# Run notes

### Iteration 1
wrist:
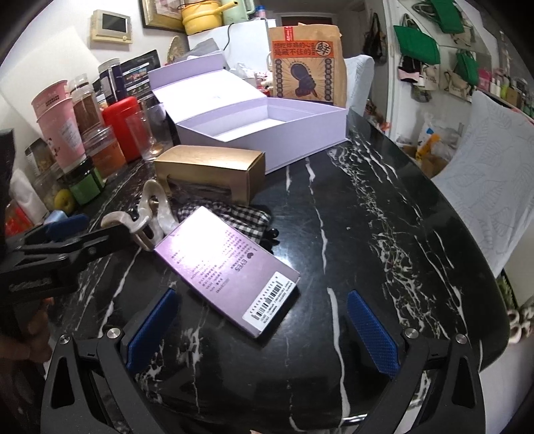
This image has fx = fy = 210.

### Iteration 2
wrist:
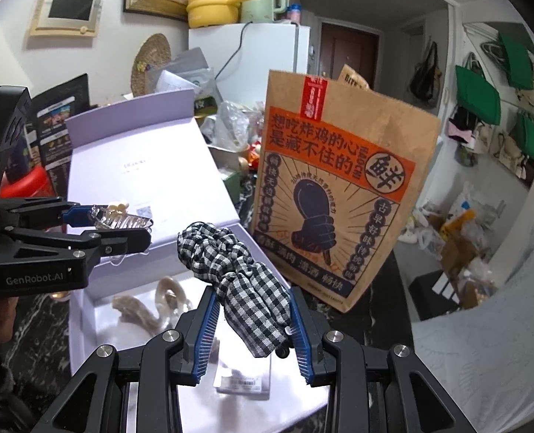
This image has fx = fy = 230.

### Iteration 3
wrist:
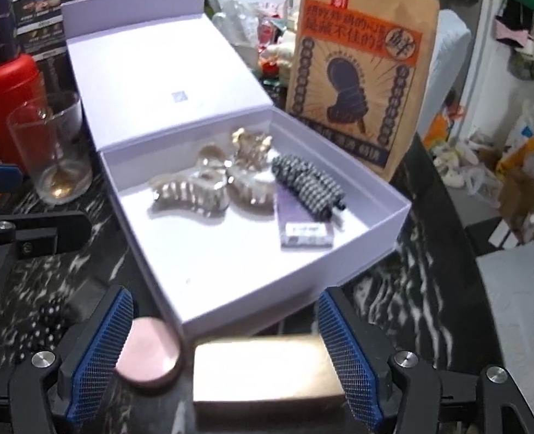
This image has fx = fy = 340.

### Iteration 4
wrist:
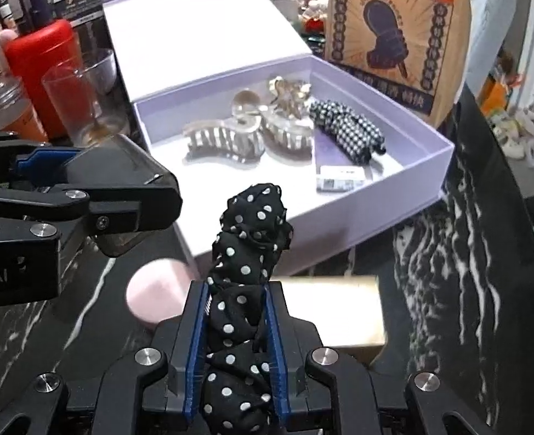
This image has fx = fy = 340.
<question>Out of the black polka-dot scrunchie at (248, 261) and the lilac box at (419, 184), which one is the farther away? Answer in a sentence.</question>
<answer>The lilac box is further away.</answer>
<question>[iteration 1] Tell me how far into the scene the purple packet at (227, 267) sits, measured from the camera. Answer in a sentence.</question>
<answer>The purple packet at (227, 267) sits about 12.7 centimetres away.</answer>
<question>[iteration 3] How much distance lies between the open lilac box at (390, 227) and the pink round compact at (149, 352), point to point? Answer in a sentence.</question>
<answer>They're about 22.0 centimetres apart.</answer>
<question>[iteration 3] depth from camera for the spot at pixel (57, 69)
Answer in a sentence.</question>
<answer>Its depth is about 38.4 centimetres.</answer>
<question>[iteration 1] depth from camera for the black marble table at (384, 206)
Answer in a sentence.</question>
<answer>Its depth is about 18.6 centimetres.</answer>
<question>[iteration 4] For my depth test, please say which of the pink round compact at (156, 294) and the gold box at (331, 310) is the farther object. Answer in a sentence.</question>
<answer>That would be the pink round compact.</answer>
